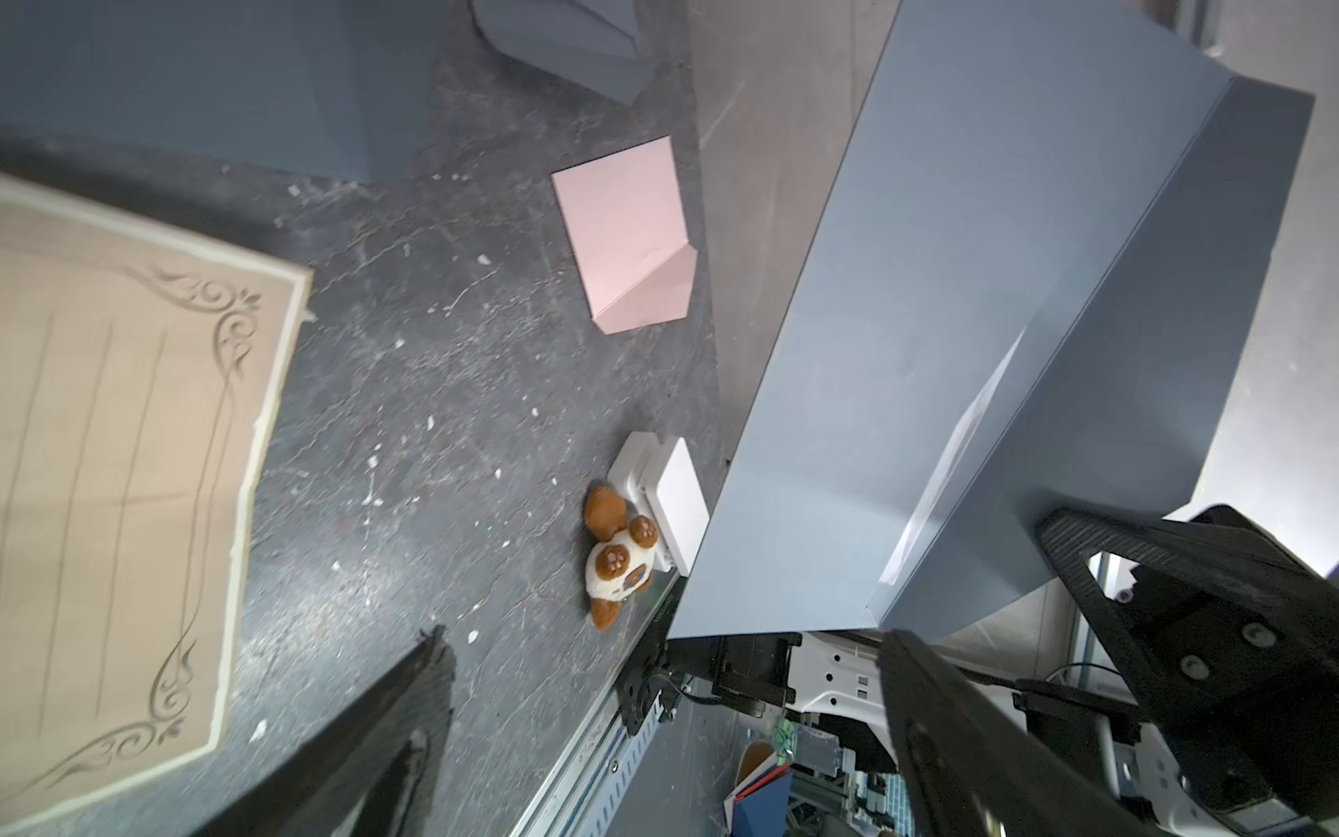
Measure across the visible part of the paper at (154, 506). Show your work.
Actual size: about 18.7 cm
Edge pixels: (154, 222), (154, 775)
Apparent size = 775 - 222 = 553 px
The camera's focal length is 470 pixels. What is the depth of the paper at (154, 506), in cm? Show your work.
Distance = focal length * actual size / apparent size = 470 * 18.7 / 553 = 15.9 cm
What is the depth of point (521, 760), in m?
0.344
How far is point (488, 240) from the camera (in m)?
0.301
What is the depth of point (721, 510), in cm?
16.1
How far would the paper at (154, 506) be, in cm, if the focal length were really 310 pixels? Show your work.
Distance = focal length * actual size / apparent size = 310 * 18.7 / 553 = 10.5 cm
